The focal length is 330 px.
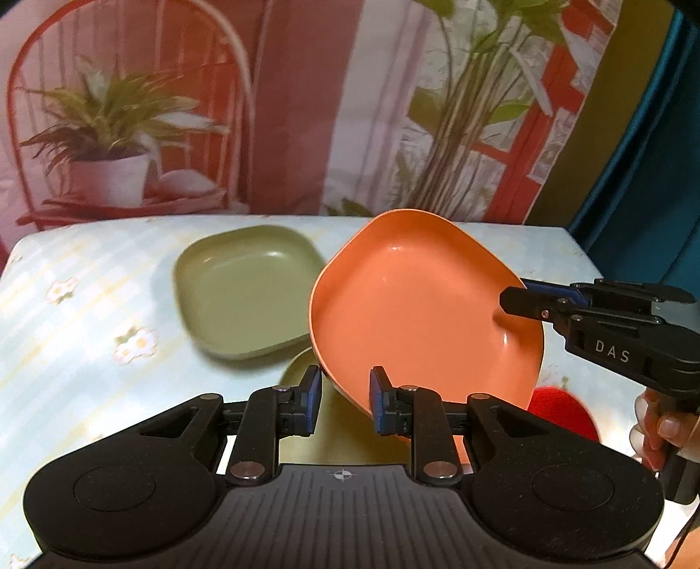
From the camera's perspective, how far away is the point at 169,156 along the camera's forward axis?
14.74 inches

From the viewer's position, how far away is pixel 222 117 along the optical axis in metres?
0.352

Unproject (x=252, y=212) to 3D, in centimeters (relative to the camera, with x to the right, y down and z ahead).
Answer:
(-14.2, -13.0, 48.5)

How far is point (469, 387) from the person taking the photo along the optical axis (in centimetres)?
18.4

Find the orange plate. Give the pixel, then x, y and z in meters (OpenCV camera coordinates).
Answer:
[419, 301], at (0.049, 0.004, 0.207)

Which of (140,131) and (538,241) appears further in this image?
(538,241)

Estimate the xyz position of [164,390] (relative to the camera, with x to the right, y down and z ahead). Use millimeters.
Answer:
(-149, 79, 234)

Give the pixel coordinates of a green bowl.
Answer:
(245, 288)

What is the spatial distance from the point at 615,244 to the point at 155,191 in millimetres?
831

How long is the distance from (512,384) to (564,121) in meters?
0.479

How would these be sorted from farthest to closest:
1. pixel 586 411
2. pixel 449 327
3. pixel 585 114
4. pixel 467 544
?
1. pixel 585 114
2. pixel 586 411
3. pixel 449 327
4. pixel 467 544

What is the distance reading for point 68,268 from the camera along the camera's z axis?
28.6cm

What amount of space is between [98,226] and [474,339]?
1.498 feet

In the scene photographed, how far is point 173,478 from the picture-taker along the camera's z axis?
0.052 metres

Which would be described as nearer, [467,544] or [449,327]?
[467,544]

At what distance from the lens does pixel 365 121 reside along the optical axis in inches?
15.47

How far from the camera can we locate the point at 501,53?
0.311 metres

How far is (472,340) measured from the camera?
0.202m

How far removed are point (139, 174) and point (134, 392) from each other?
0.318 metres
